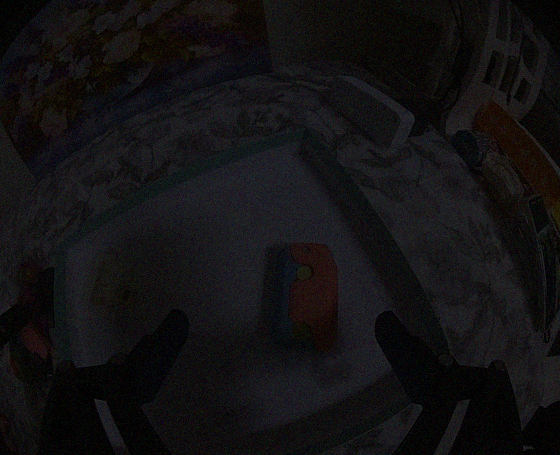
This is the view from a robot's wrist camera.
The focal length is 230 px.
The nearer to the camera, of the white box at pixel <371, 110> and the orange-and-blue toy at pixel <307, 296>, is the orange-and-blue toy.
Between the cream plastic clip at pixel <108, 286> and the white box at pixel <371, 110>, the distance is 307mm.
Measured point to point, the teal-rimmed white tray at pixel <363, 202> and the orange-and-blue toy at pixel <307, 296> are 82mm apart.
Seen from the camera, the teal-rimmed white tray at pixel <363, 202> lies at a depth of 160mm.
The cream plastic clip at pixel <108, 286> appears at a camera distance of 135mm.
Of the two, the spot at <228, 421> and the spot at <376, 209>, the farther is the spot at <376, 209>.
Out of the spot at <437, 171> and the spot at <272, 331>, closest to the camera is the spot at <272, 331>.
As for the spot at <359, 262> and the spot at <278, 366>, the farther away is the spot at <359, 262>.
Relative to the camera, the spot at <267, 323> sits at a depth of 144mm.
